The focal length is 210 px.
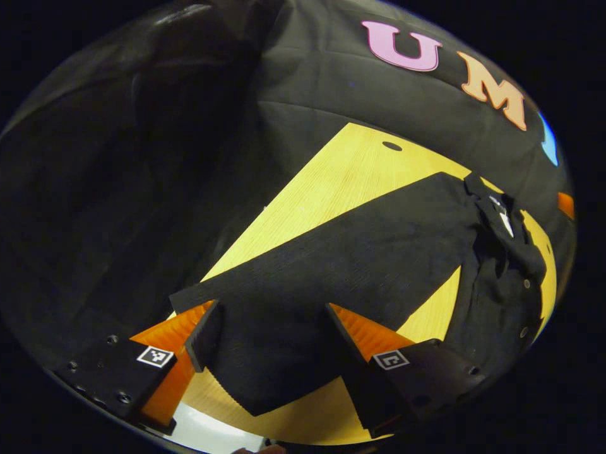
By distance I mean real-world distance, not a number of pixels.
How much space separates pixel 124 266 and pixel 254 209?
0.64 meters

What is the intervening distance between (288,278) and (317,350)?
6.8 cm

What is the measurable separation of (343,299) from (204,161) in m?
0.54

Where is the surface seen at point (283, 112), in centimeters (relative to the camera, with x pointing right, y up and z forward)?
(-6.1, 54.4, 70.5)

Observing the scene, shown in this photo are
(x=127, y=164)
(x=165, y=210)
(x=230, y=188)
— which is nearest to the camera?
(x=127, y=164)

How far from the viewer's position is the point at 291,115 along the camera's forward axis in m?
0.71

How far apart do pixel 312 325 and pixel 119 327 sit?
54.3cm

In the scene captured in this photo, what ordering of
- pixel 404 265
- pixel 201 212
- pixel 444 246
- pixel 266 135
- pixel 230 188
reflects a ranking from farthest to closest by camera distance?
pixel 266 135, pixel 230 188, pixel 201 212, pixel 444 246, pixel 404 265

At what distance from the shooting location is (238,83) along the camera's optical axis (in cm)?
49.0

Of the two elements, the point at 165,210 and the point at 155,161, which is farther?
the point at 165,210

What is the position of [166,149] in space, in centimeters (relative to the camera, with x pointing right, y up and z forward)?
(-28.9, 19.7, 33.0)

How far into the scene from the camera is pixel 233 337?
4.36 inches

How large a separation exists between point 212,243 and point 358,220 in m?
0.58

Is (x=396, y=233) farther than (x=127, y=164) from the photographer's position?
No

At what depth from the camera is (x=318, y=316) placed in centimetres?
13.1

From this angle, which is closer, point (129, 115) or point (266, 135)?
point (129, 115)

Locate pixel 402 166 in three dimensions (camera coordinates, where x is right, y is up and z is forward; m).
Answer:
(0.204, 0.135, 0.349)

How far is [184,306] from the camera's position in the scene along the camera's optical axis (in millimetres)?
119

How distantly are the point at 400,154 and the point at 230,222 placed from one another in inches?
24.69

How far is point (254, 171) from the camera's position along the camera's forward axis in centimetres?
82.8

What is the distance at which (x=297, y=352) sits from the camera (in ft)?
0.36

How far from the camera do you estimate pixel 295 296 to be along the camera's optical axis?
0.14 meters

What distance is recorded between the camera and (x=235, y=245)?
0.17 metres
